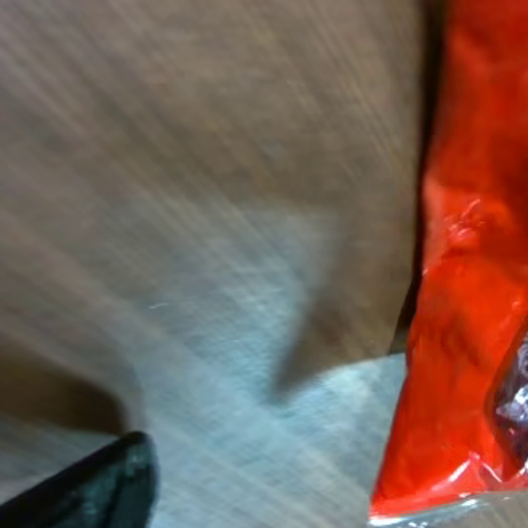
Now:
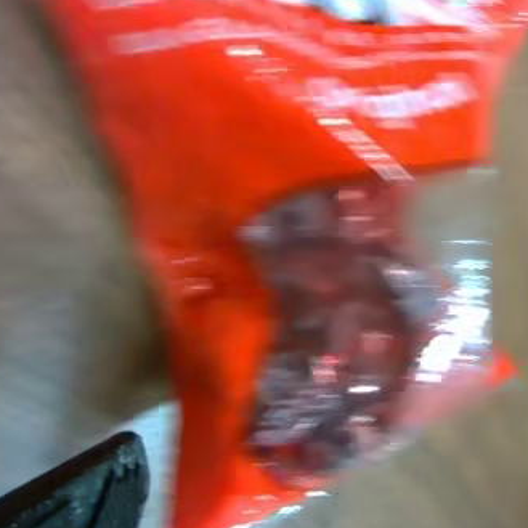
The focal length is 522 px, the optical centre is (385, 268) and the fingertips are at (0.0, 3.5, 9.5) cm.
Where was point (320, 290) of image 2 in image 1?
out of view
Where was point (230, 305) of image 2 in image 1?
[494, 265]
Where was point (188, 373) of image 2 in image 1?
[431, 324]
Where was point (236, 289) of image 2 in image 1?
[509, 248]
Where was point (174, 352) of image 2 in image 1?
[423, 300]
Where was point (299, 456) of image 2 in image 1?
out of view
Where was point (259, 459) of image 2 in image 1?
[497, 431]
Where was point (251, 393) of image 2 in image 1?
[506, 360]
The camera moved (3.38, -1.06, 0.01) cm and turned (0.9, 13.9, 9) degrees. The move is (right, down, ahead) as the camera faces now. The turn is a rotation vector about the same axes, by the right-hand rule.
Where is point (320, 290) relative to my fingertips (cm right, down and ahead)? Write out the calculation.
Match in image 1: out of view, so can't triangulate
Depth by eye ~ 11.5 cm
Right of the camera = (x - centre x) * depth / focal length = (320 - 385) * 11.5 / 522 = -1.4 cm
Down from the camera = (y - centre y) * depth / focal length = (290 - 268) * 11.5 / 522 = 0.5 cm
From the fingertips = (right, down, depth) - fingertips = (-1.4, 0.5, 11.5) - (0.0, 3.5, 9.5) = (-1.4, -3.0, 2.0) cm
Between the fingers? no
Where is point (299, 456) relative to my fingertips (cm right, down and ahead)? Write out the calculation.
Match in image 1: out of view, so can't triangulate
Depth by eye ~ 12.1 cm
Right of the camera = (x - centre x) * depth / focal length = (299 - 385) * 12.1 / 522 = -2.0 cm
Down from the camera = (y - centre y) * depth / focal length = (456 - 268) * 12.1 / 522 = 4.4 cm
From the fingertips = (right, down, depth) - fingertips = (-2.0, 4.4, 12.1) - (0.0, 3.5, 9.5) = (-2.0, 0.9, 2.6) cm
Between the fingers? no
